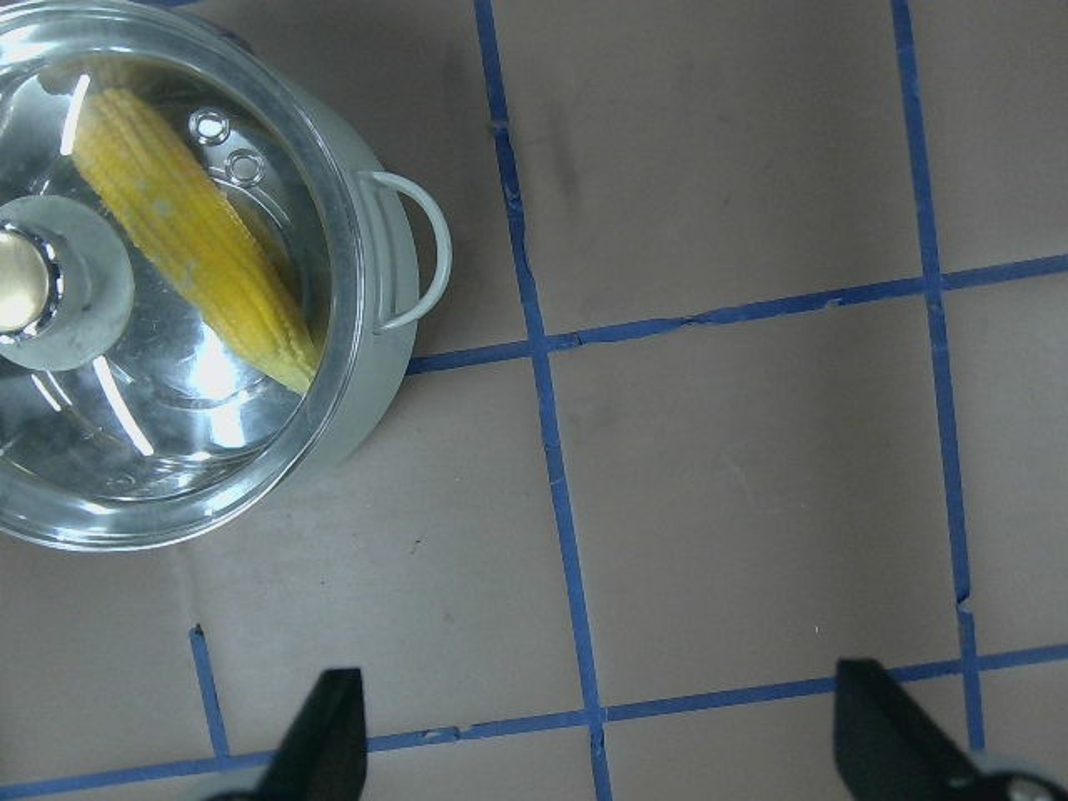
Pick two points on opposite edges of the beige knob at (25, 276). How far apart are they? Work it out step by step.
Actual size ≈ 3.2 cm
Endpoints: (25, 237), (25, 326)
Apparent size = 326 - 237 = 89 px
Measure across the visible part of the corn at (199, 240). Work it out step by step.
Actual size ≈ 4.7 cm
Endpoints: (161, 271), (236, 212)
Apparent size = sqrt((236 - 161)^2 + (271 - 212)^2) = 95 px
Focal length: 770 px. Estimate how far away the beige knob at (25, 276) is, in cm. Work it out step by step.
Depth = focal length * actual size / apparent size = 770 * 3.2 / 89 = 27.7 cm
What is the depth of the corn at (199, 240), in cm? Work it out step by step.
Depth = focal length * actual size / apparent size = 770 * 4.7 / 95 = 38.1 cm
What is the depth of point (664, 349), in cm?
46.7
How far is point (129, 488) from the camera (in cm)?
38.1
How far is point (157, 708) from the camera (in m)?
0.50
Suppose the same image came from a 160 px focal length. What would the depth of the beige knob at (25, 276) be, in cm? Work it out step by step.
Depth = focal length * actual size / apparent size = 160 * 3.2 / 89 = 5.8 cm
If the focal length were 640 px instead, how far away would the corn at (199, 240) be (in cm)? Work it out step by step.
Depth = focal length * actual size / apparent size = 640 * 4.7 / 95 = 31.7 cm
